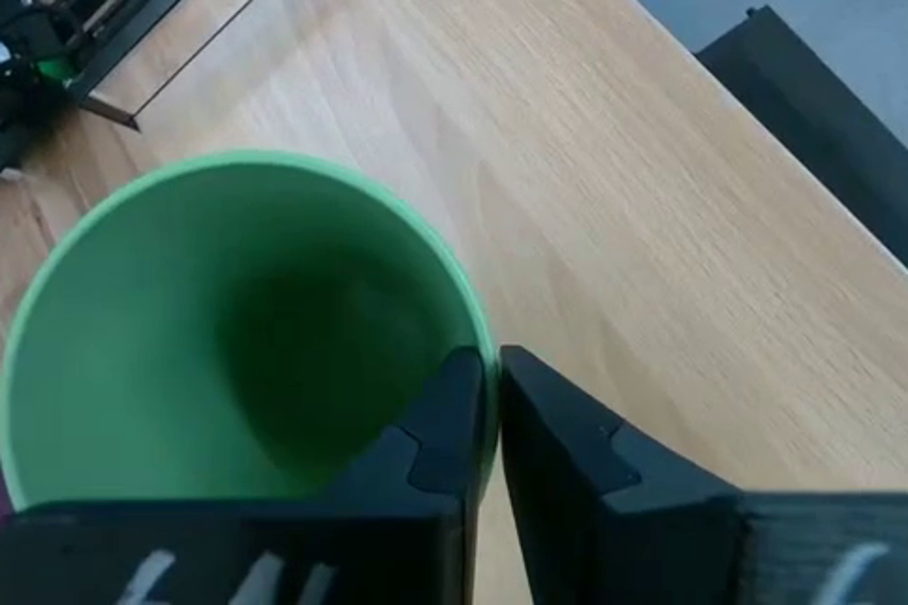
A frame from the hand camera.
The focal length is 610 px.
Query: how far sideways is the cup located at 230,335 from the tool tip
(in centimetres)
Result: left 6.2
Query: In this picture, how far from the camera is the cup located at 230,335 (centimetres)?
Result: 15.2
